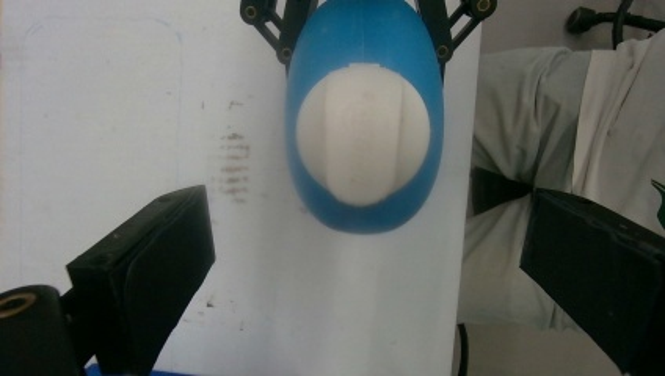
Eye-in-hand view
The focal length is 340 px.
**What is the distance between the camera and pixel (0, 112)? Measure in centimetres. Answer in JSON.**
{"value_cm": 36.9}

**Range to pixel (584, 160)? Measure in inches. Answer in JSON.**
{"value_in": 15.8}

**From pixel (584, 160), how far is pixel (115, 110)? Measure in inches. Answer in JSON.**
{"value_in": 21.0}

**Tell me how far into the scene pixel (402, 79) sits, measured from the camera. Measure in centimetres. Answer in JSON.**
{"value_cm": 7.8}

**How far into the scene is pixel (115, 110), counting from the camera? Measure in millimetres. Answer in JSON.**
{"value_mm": 360}

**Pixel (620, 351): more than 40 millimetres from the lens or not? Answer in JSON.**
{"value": true}

